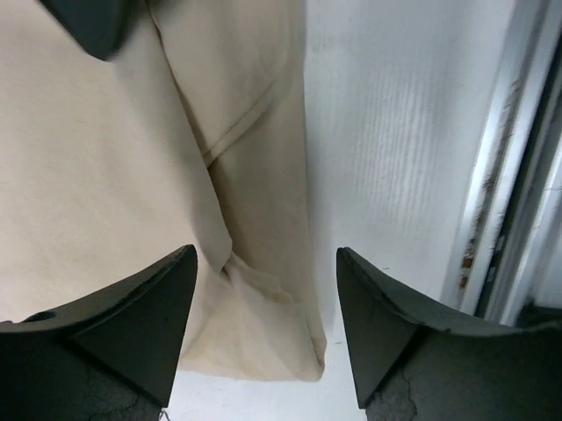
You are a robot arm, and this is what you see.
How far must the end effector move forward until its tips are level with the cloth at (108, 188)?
5.0 centimetres
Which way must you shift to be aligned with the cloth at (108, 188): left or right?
Left
